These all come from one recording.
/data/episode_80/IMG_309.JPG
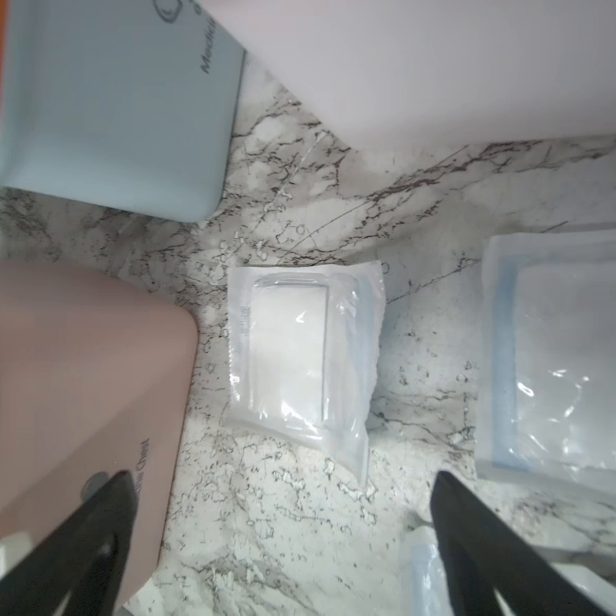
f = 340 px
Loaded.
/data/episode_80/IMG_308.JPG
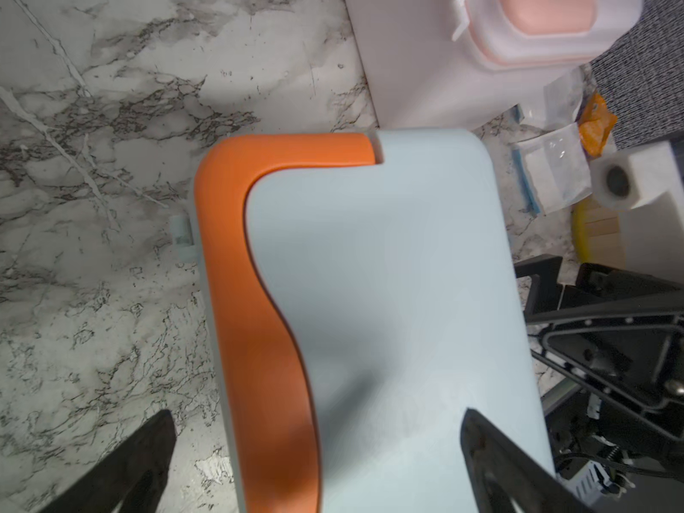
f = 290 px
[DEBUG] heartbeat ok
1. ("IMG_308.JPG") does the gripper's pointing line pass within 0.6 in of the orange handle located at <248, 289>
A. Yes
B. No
B. No
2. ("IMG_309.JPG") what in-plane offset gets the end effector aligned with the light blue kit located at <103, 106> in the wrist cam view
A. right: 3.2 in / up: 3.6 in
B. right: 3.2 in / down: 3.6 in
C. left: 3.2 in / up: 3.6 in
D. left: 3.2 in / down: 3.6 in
C. left: 3.2 in / up: 3.6 in
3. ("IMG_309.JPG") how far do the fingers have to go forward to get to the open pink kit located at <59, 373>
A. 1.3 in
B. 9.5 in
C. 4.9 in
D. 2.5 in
D. 2.5 in
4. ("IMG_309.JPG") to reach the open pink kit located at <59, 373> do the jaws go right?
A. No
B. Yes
A. No
